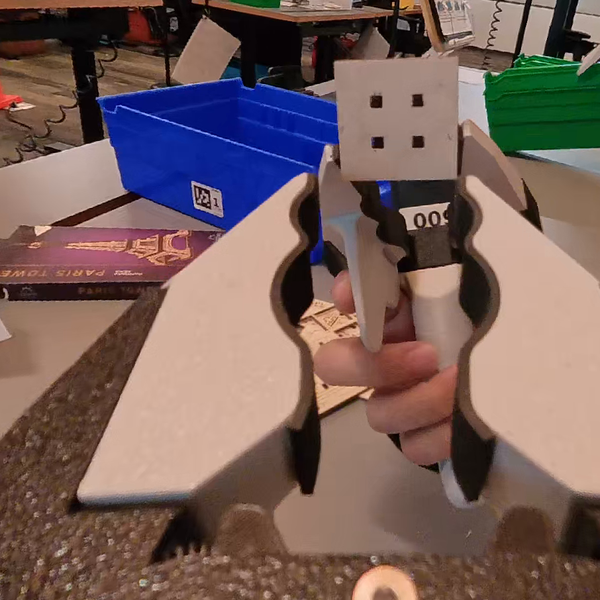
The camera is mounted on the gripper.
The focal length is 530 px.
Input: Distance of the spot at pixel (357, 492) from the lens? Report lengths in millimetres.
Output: 305
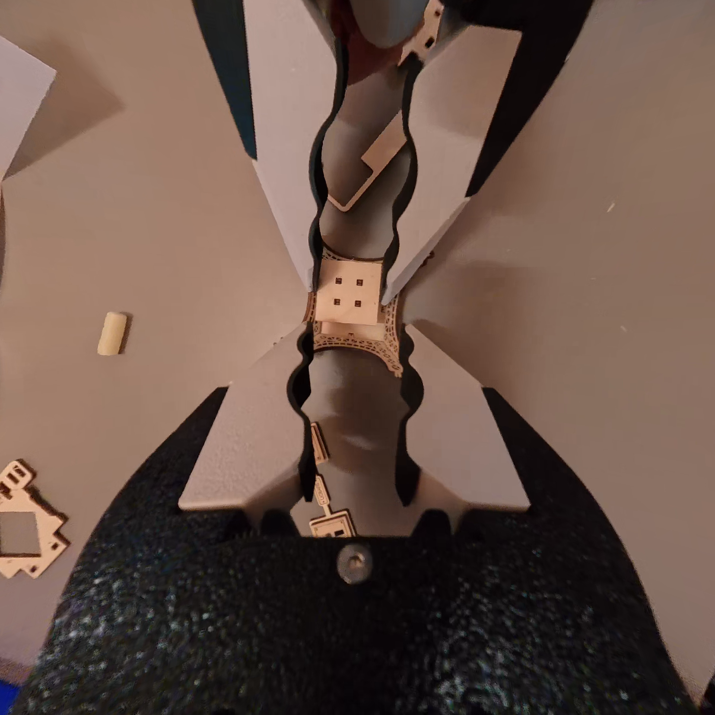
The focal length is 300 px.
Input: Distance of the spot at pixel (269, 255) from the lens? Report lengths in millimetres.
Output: 178
